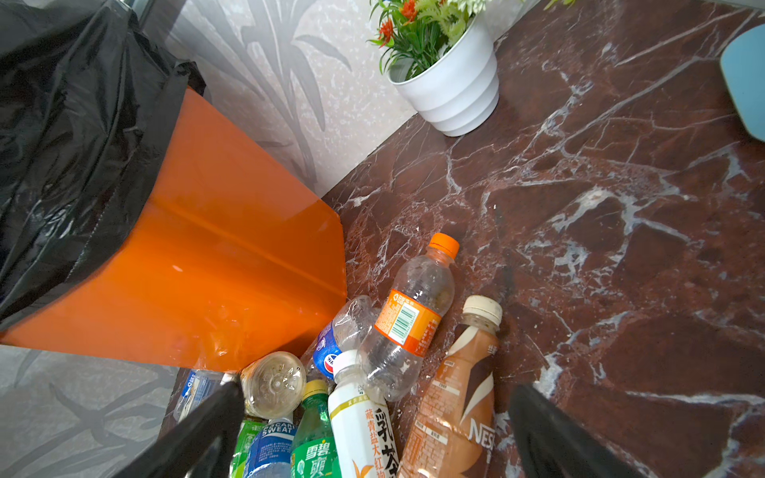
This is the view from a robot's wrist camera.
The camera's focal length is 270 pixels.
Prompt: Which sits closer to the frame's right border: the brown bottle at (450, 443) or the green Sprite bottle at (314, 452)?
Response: The brown bottle

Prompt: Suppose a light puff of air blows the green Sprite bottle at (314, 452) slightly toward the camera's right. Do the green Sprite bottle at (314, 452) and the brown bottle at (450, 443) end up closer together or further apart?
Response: Closer together

